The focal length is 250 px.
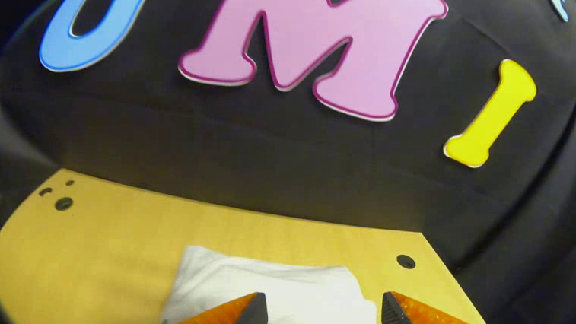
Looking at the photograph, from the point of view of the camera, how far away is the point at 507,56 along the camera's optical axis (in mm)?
280

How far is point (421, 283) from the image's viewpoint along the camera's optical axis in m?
0.411

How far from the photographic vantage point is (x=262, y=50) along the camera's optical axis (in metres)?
0.323

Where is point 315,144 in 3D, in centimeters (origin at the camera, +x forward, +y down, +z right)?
(42.2, -3.4, 4.7)

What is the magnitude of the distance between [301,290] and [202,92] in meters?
0.399

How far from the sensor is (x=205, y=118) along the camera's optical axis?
0.388 meters

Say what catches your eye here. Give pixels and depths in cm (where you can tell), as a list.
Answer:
- yellow wood-grain worktop (91, 252)
- black cloth wall (268, 153): 43.2 cm

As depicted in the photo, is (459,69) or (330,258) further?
(330,258)

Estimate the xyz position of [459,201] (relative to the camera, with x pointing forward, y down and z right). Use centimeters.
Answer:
(51.0, 10.5, 44.4)

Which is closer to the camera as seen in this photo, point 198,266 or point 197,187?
point 198,266

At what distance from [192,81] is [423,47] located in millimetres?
365

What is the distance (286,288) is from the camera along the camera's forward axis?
1.146ft

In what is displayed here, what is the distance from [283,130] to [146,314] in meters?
0.394

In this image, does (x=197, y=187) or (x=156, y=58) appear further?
(x=197, y=187)

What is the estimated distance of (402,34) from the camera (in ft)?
0.977

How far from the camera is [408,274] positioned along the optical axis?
43.6 cm

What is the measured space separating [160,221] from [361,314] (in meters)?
0.432

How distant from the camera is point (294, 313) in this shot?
0.975ft
